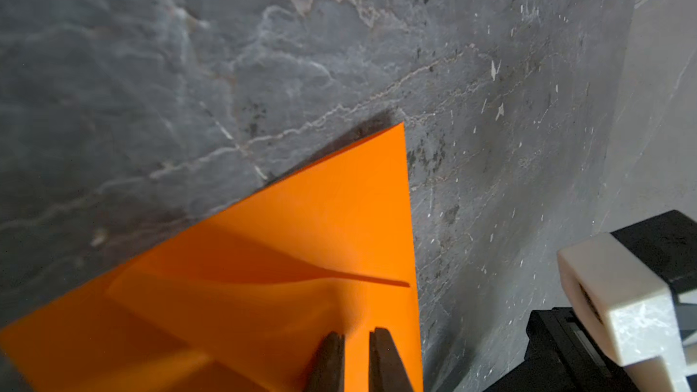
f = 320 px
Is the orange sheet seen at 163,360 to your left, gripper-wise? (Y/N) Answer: Y.
